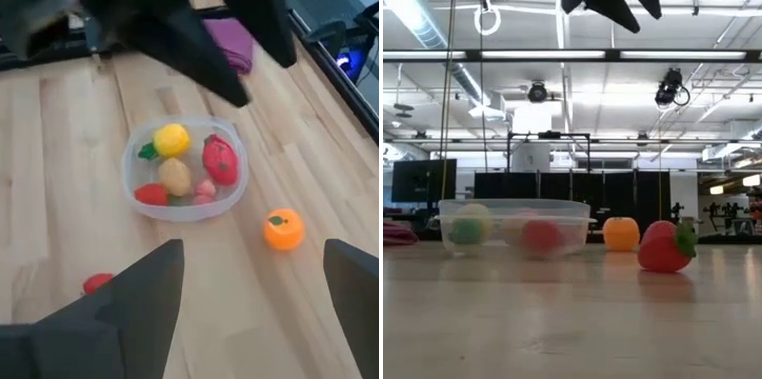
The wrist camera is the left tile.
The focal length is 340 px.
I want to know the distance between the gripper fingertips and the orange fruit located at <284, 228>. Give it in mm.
329

